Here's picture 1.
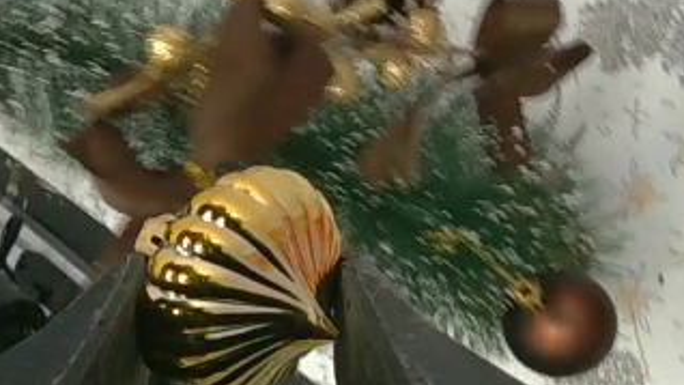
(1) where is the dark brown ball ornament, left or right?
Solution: right
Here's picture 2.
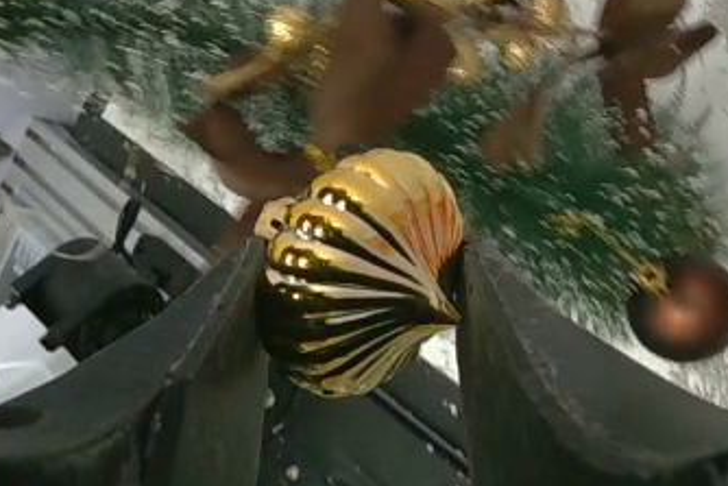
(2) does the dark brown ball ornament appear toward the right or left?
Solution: right
